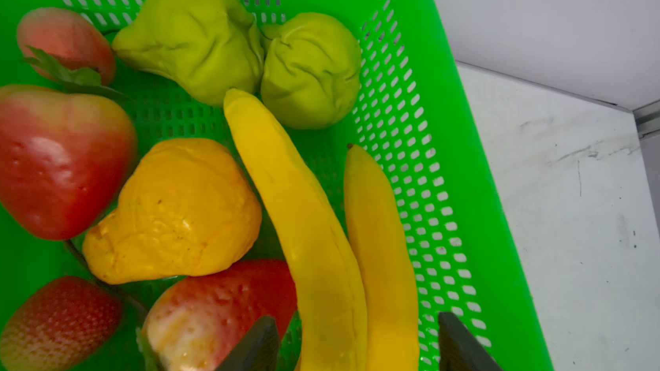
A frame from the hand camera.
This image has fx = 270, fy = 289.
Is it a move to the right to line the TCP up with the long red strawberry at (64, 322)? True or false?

False.

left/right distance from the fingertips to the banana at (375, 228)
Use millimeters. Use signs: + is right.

+14

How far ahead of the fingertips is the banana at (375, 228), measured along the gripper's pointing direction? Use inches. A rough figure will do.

2

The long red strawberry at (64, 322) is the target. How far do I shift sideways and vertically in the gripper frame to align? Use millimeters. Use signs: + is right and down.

-130, +23

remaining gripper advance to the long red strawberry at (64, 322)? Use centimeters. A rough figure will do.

2

